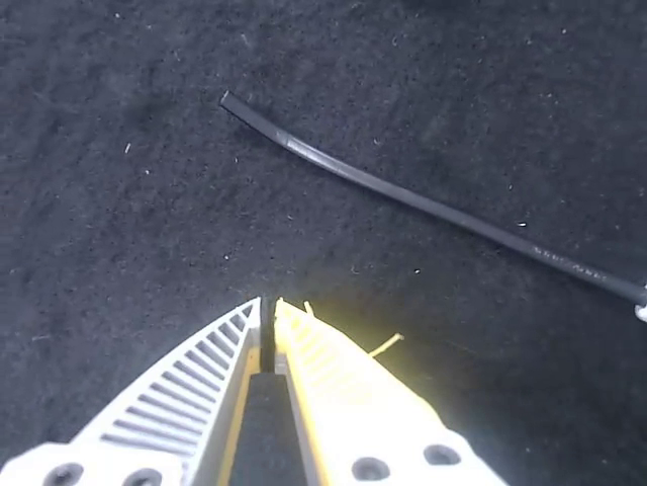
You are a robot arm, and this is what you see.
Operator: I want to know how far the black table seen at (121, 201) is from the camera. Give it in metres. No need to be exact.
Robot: 0.14 m
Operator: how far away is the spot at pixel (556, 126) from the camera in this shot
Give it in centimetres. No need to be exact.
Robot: 13 cm
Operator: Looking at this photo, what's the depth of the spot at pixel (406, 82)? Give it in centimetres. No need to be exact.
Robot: 13 cm
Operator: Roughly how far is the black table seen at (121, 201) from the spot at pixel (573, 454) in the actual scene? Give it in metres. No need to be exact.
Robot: 0.14 m
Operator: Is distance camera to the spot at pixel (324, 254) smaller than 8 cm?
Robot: nope
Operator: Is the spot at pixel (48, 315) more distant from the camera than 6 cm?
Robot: yep
